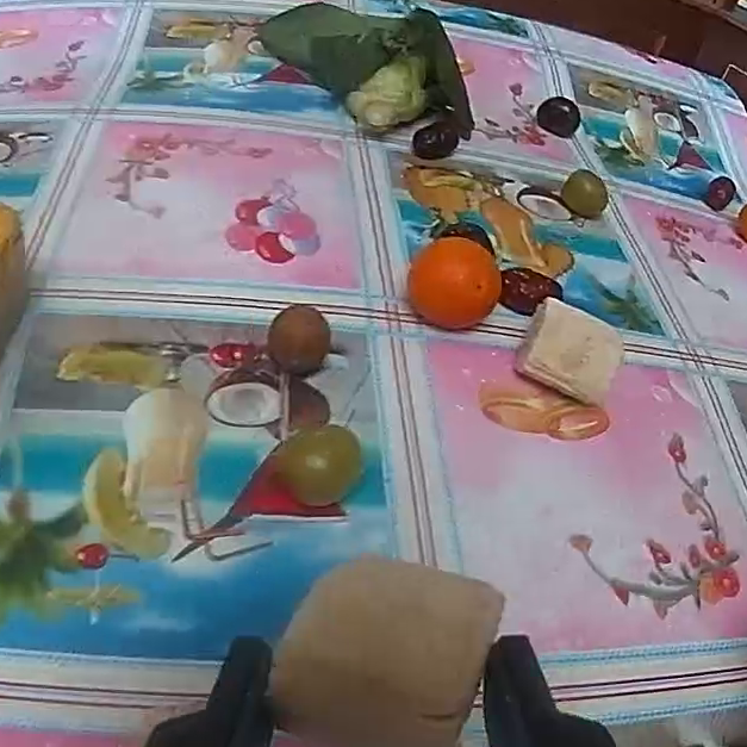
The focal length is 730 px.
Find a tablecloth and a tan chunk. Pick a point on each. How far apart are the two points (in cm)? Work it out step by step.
Tablecloth: at (628, 484), depth ~ 25.8 cm
Tan chunk: at (390, 663), depth ~ 10.7 cm
Gap across the image ~ 9.3 cm
Depth gap = 25.8 - 10.7 = 15.1 cm
Total distance = sqrt(gap across the image**2 + depth gap**2) = sqrt(9.3**2 + 15.1**2) = 17.7 cm
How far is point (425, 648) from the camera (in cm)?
10.9
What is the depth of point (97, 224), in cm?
27.8
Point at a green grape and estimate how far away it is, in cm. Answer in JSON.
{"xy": [319, 464], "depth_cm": 20.8}
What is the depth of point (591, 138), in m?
0.437
